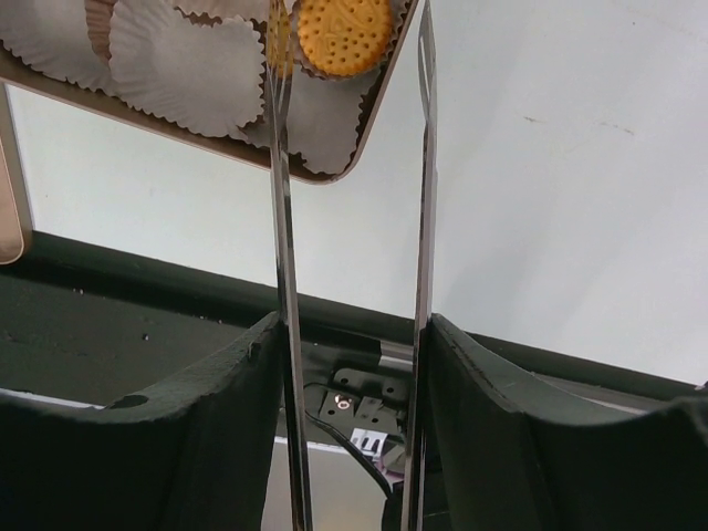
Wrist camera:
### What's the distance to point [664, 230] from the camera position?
30.1 cm from the camera.

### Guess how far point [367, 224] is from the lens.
Looks like 29.5 cm.

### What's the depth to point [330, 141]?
It's roughly 22.6 cm from the lens.

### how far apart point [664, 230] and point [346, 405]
About 28.2 cm, straight-line.

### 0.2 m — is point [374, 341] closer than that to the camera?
no

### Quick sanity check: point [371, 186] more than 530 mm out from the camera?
no

